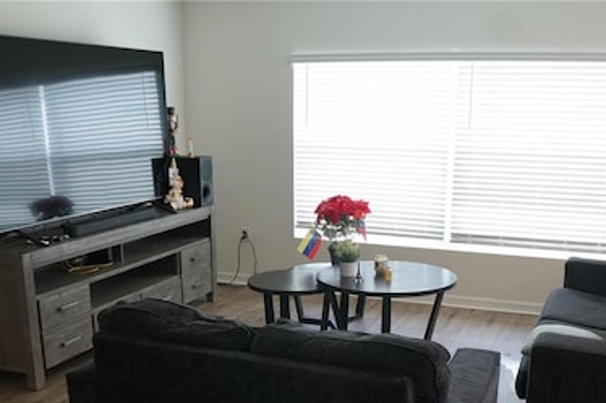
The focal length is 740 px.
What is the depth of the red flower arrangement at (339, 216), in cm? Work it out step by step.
Edges: (314, 212), (371, 212)
Physical span ≈ 32.5 cm
Apparent span = 371 - 314 = 57 px
Depth = focal length × physical span / apparent span = 740 × 32.5 / 57 = 421.9 cm
